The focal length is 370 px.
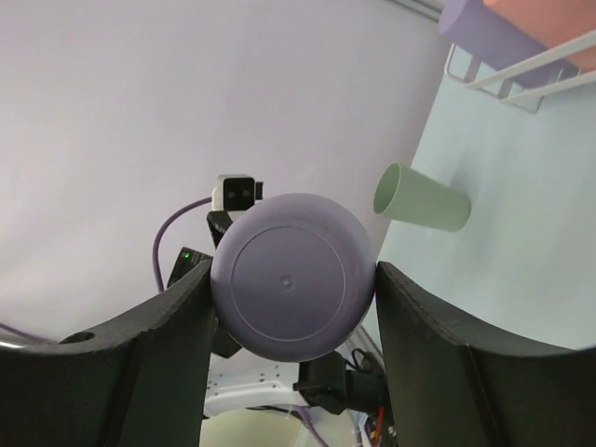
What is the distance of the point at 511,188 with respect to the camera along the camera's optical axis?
47.3 centimetres

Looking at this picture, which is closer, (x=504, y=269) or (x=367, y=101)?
(x=504, y=269)

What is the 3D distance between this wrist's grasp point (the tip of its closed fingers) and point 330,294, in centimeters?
3.1

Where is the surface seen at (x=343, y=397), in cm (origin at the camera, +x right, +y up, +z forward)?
(6.4, -26.7, 56.3)

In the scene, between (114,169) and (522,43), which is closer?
(522,43)

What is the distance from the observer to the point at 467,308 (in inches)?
19.14

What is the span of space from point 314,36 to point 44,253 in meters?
0.767

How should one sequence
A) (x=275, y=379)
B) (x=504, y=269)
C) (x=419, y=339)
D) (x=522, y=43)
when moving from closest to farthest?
(x=419, y=339) < (x=522, y=43) < (x=504, y=269) < (x=275, y=379)

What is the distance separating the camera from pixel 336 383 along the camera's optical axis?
56.2 centimetres

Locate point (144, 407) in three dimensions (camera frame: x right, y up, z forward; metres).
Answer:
(-0.032, -0.036, 0.072)

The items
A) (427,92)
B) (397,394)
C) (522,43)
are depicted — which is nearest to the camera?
(397,394)

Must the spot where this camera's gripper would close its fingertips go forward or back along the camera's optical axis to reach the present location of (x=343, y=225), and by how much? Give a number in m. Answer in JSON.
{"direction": "back", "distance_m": 0.027}

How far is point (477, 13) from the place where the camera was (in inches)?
14.49

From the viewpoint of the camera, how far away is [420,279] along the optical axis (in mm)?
623

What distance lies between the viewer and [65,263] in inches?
31.72

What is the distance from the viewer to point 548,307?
14.37 inches

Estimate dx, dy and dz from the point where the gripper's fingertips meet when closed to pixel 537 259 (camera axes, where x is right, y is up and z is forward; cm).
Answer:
(26.0, -2.0, 24.7)

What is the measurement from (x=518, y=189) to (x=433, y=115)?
36.7 centimetres

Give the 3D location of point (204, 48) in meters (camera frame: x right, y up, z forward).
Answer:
(-0.210, 0.379, 0.776)

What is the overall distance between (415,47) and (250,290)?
0.880 metres

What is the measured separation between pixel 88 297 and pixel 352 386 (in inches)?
24.59

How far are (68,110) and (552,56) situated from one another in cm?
84.5

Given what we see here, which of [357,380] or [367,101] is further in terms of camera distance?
[367,101]

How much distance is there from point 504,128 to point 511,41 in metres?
0.174

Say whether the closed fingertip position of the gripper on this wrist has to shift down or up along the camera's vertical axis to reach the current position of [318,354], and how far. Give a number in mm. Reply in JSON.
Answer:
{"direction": "down", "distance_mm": 27}

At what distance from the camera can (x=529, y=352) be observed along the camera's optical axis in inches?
2.38

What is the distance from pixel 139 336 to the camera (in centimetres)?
7.2
